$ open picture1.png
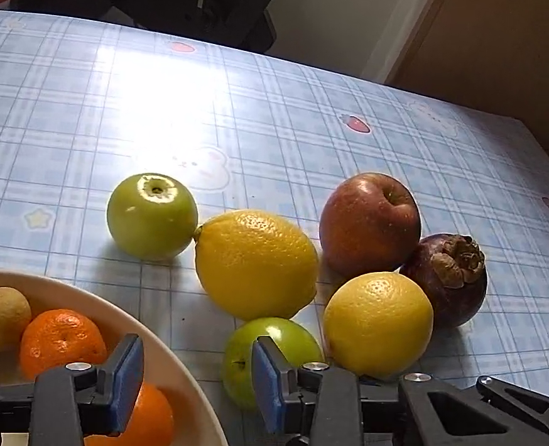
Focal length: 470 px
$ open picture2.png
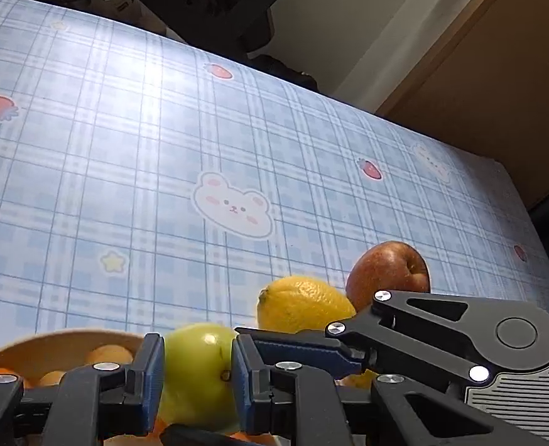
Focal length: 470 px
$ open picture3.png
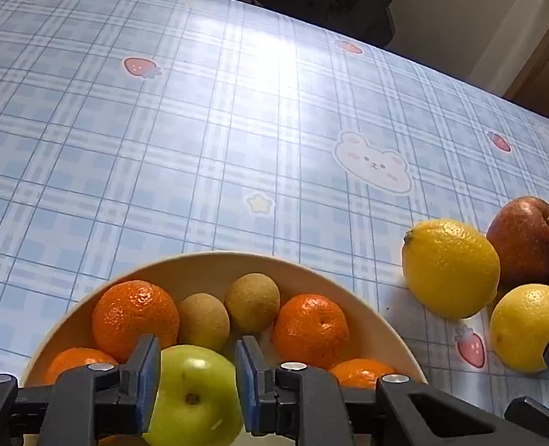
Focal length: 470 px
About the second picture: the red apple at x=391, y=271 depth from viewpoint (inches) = 12.5
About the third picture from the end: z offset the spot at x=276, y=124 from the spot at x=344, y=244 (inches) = 4.5
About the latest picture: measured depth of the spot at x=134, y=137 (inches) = 11.3
